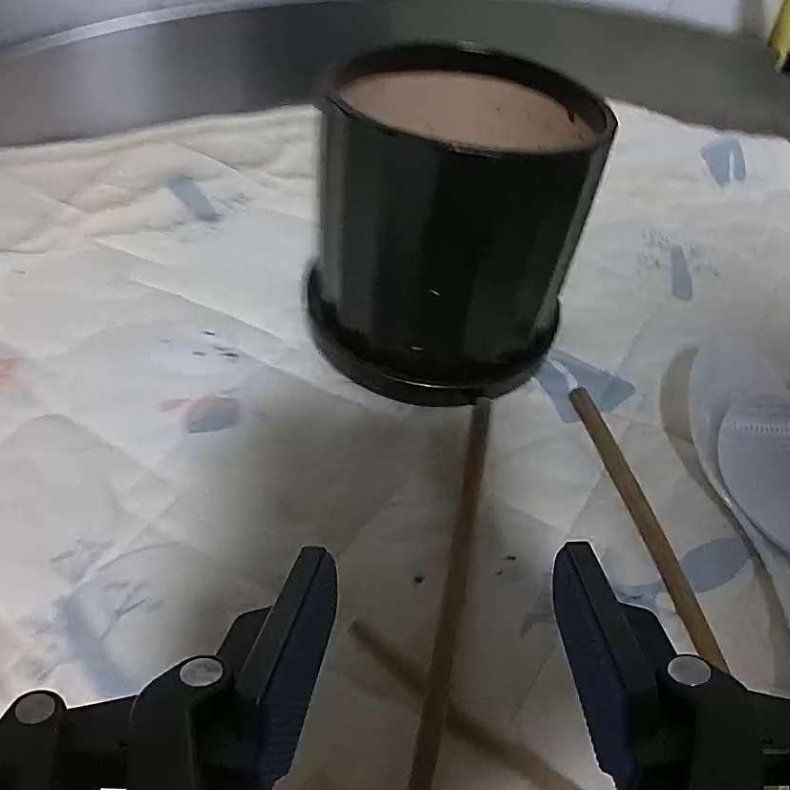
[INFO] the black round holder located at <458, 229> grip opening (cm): 9.2
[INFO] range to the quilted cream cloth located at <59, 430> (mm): 196
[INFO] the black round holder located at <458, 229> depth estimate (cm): 17.2
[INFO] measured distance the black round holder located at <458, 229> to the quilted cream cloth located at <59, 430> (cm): 16.9
